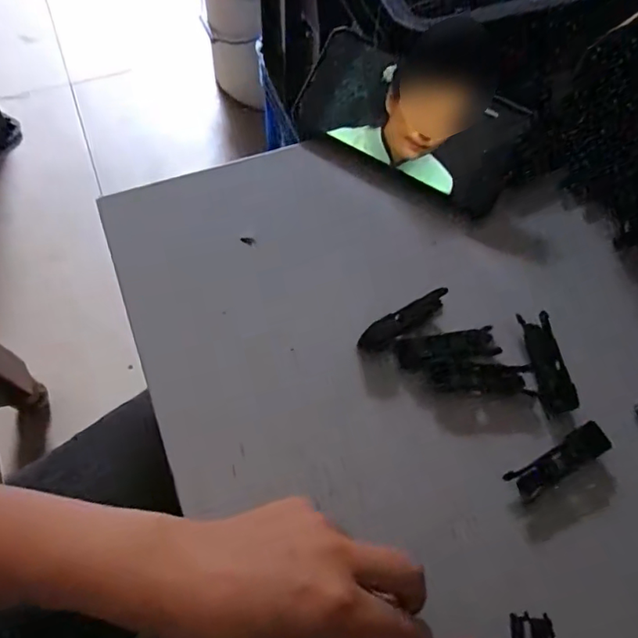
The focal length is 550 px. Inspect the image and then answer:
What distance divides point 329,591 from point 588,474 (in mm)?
174

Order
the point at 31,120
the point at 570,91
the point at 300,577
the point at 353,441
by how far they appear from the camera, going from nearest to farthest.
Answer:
the point at 300,577, the point at 353,441, the point at 570,91, the point at 31,120

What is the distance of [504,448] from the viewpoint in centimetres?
32.4

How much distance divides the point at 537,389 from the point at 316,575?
7.24 inches

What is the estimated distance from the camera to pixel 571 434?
326 mm

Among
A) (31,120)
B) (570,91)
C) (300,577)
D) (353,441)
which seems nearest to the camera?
(300,577)

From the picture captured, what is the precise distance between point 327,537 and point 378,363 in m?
0.124

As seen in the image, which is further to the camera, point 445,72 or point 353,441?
point 445,72

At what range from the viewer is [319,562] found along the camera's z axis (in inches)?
9.49

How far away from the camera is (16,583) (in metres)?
0.241

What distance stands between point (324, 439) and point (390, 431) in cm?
4.0

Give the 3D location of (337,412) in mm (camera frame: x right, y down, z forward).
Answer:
(11, 57, 334)

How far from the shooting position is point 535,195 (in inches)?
15.13

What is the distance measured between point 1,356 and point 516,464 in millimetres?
713

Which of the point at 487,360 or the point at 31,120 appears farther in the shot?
the point at 31,120

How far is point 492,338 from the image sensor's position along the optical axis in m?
0.353

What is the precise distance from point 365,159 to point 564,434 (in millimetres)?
231

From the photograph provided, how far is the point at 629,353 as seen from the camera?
35.4cm

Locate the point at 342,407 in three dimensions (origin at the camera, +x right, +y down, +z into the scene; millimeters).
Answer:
(14, 55, 335)

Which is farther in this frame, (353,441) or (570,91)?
(570,91)

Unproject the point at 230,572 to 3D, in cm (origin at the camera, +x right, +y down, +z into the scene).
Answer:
(-4.1, 11.7, 25.2)

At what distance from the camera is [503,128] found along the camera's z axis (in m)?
0.391

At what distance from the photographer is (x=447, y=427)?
33.1 cm
